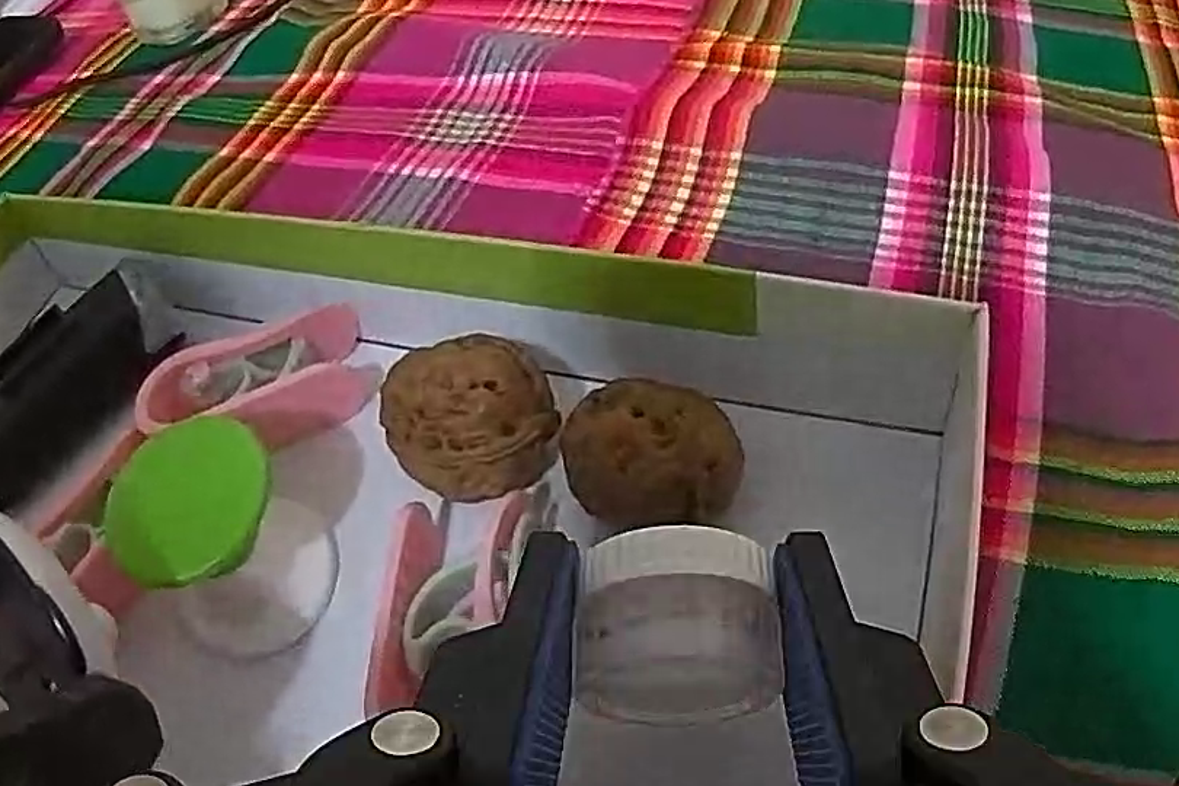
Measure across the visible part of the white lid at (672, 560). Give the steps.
Actual size ~ 2.3 cm
Opposite edges: (585, 562), (767, 558)
Apparent size = sqrt((767 - 585)**2 + (562 - 558)**2) = 182 px
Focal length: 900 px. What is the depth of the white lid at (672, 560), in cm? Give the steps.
Distance from the camera = focal length * actual size / apparent size = 900 * 2.3 / 182 = 11.4 cm
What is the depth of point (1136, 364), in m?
0.166
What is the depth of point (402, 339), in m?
0.179
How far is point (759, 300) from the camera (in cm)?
14.6
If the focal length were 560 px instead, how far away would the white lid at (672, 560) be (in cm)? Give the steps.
Distance from the camera = focal length * actual size / apparent size = 560 * 2.3 / 182 = 7.1 cm
